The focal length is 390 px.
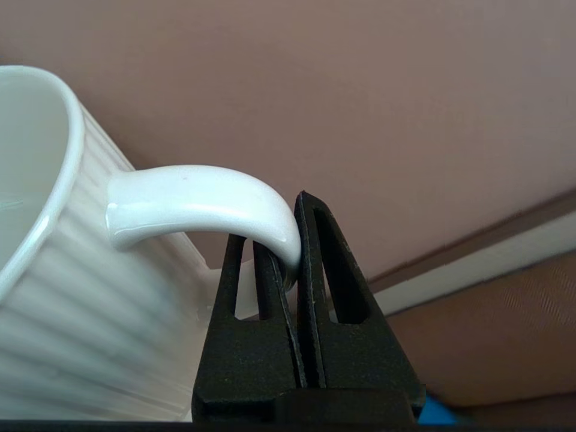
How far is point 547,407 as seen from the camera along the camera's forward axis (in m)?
0.504

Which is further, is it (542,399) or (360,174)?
(542,399)

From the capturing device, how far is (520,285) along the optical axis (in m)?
0.410

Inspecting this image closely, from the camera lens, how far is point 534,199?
361 mm

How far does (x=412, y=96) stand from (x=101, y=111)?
0.271m

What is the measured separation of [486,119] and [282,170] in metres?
0.175

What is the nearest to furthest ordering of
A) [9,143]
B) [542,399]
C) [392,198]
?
[9,143]
[392,198]
[542,399]

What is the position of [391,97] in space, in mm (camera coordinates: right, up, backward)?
(76, 89, -295)

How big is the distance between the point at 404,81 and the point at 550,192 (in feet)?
0.575

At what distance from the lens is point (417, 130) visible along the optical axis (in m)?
0.317

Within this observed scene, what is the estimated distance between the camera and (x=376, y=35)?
26.0 cm

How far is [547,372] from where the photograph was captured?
0.437 metres

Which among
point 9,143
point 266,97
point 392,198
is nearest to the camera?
point 9,143

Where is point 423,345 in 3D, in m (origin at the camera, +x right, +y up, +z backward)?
(0.168, -0.162, -0.495)

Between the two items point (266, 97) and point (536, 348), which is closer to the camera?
point (266, 97)

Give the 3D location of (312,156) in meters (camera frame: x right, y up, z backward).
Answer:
(0.022, 0.054, -0.358)

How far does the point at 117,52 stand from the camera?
0.969ft

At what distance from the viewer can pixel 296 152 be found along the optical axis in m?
0.356

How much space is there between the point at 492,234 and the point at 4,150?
0.416 meters

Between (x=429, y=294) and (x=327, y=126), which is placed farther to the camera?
(x=429, y=294)

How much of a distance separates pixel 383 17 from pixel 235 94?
0.407 feet

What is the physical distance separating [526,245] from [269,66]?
0.964ft

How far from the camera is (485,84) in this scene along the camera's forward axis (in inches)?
10.84
